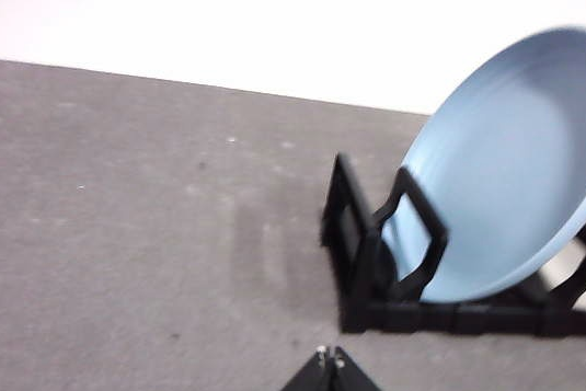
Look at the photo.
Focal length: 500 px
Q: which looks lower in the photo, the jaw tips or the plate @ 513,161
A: the jaw tips
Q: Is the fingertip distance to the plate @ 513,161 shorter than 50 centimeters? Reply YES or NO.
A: YES
